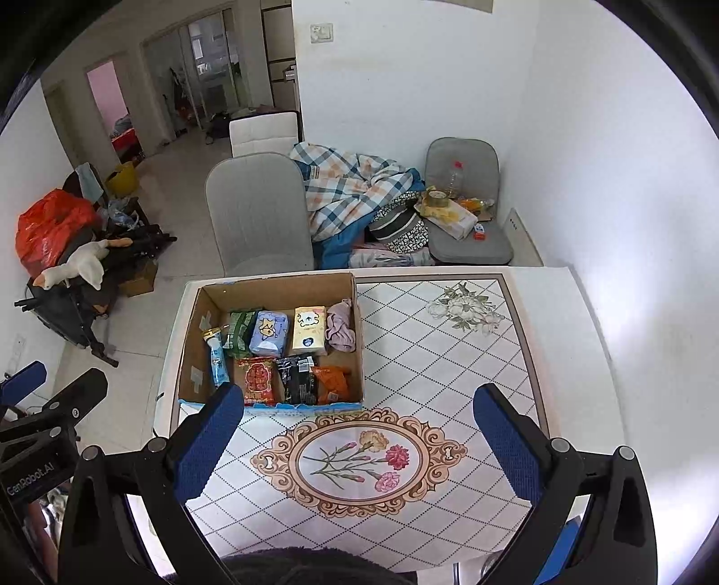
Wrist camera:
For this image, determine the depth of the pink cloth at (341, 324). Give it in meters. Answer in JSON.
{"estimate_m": 0.525}
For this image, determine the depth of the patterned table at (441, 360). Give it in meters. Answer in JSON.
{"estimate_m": 0.541}
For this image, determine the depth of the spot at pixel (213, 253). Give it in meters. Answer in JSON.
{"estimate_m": 1.687}
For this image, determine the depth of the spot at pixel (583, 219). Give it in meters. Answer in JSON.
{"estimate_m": 0.627}
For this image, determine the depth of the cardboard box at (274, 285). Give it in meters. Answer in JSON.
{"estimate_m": 0.537}
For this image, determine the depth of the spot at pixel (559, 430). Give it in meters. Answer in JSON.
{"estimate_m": 0.436}
